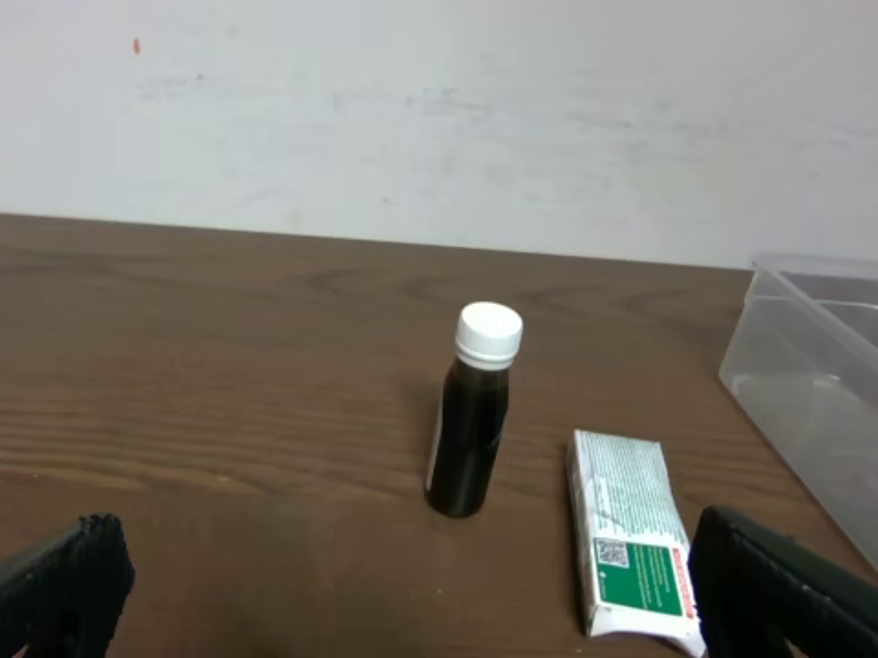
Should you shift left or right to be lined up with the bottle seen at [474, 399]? Right, that's it.
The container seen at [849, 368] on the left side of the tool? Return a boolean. false
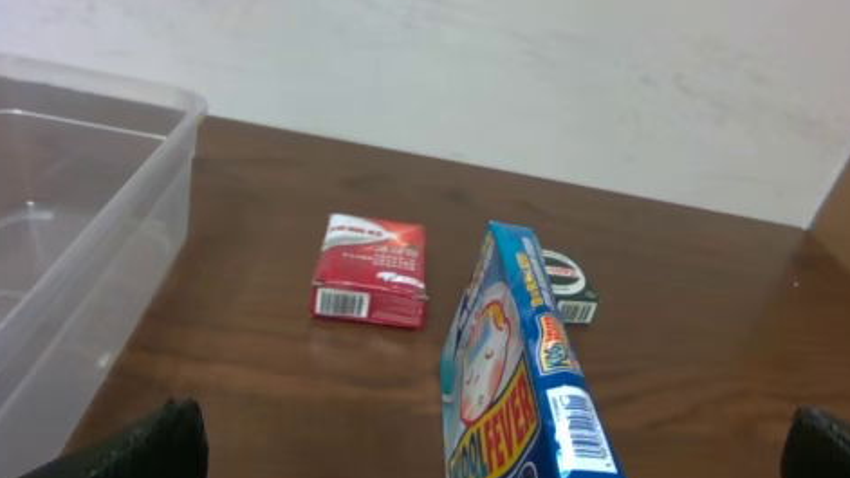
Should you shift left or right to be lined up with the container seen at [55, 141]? Left, that's it.
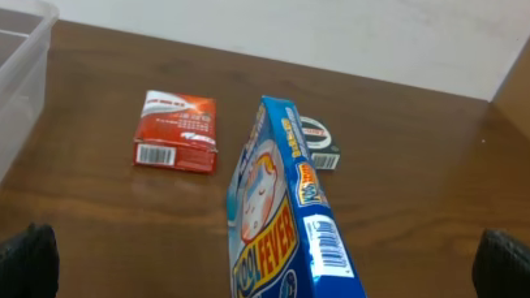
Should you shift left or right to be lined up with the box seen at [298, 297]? Right, that's it.
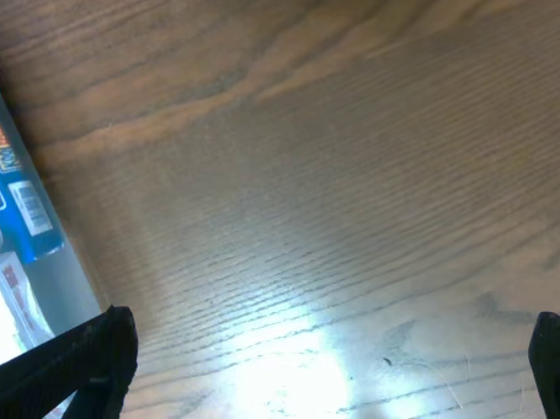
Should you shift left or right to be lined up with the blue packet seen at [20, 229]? Left, that's it.
